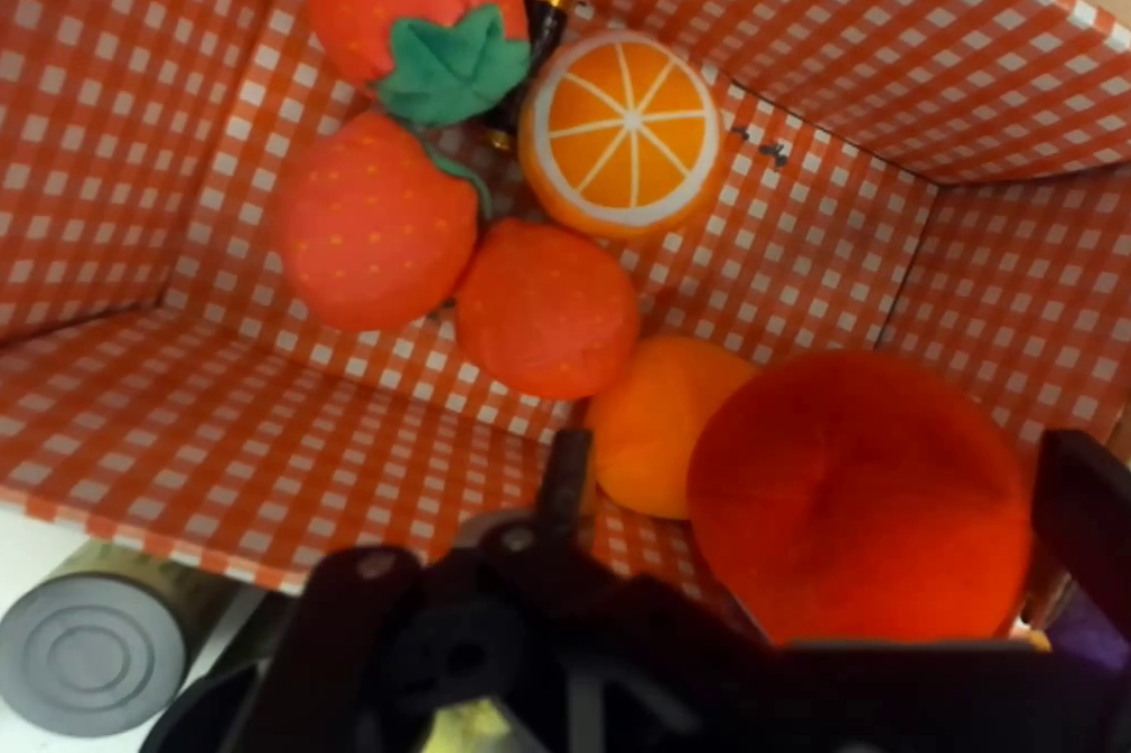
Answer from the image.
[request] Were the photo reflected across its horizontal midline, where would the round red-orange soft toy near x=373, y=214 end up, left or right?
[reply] Left
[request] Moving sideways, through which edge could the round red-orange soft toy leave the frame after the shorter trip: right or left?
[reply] Left
